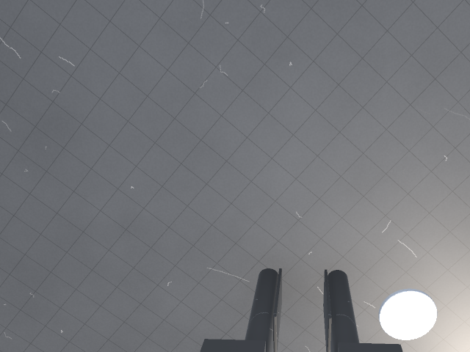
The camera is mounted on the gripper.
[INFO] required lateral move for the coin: right
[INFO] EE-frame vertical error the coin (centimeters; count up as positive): -1.3
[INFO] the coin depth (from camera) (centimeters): 17.4
